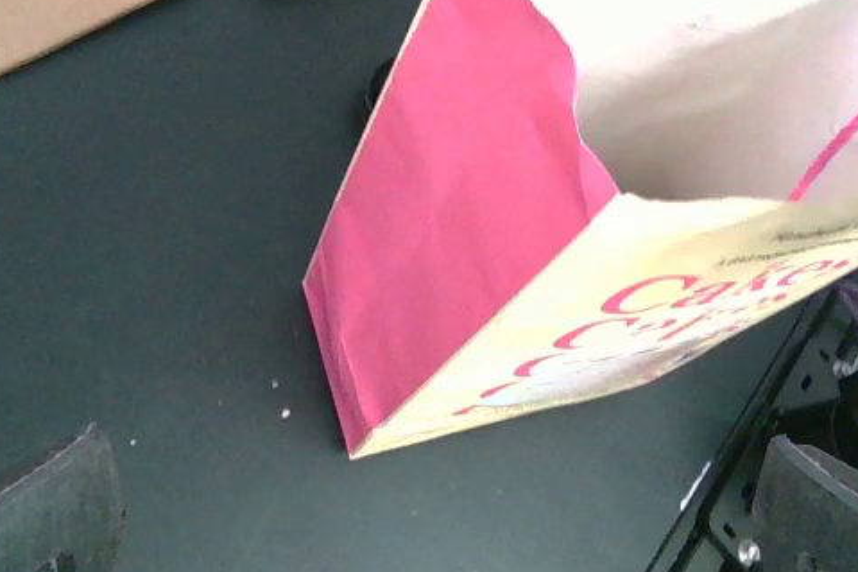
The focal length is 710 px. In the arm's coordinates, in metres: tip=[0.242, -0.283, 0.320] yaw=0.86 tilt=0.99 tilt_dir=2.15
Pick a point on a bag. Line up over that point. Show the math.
Bag: pixel (527, 253)
Where the gripper would land: (205, 570)
Offset right in the picture ~ 0.060 m
Offset up in the picture ~ 0.081 m
Picture right, in the arm's axes = (cos(yaw), sin(yaw)) = (cos(0.86), sin(0.86)) = (0.652, 0.758)
Picture up, in the arm's axes = (-sin(yaw), cos(yaw)) = (-0.758, 0.652)
Move = offset right * picture right + offset up * picture up = 0.060 * (0.652, 0.758) + 0.081 * (-0.758, 0.652) = (-0.022, 0.098) m
Goal = tip + move = (0.242, -0.283) + (-0.022, 0.098) = (0.220, -0.185) m
Length of the move = sqrt((-0.022)**2 + 0.098**2) = 0.100 m
Lined up to begin with (within 0.02 m)? 0.100 >= 0.02, so no
